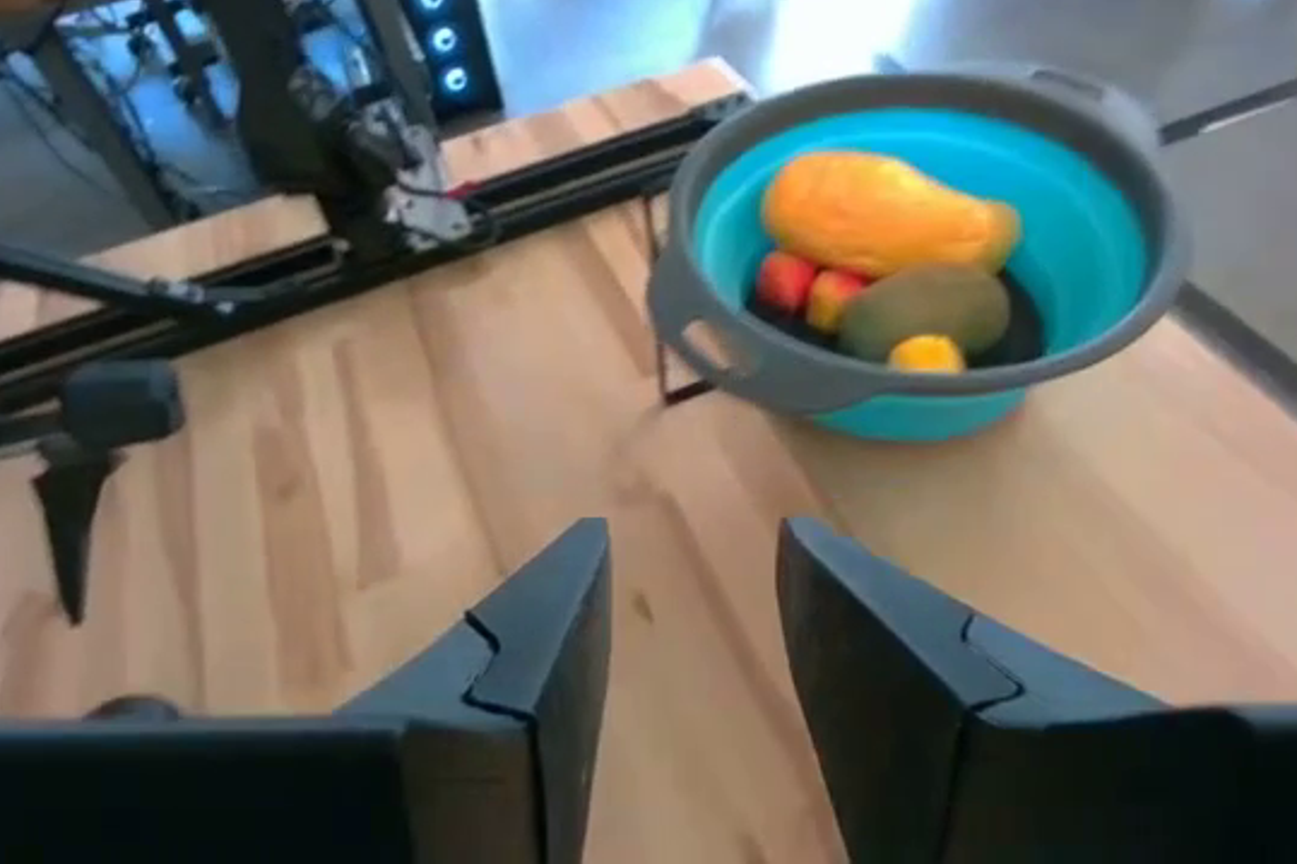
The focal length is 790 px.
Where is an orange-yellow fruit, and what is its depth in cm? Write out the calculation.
Pixel: (862, 215)
Edges: (768, 190), (1011, 248)
Apparent size = sqrt((1011 - 768)^2 + (248 - 190)^2) = 250 px
True size ≈ 11.5 cm
Depth = focal length * true size / apparent size = 790 * 11.5 / 250 = 36.3 cm
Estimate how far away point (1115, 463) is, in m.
0.326
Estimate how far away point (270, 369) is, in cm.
62.8
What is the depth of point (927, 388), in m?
0.264
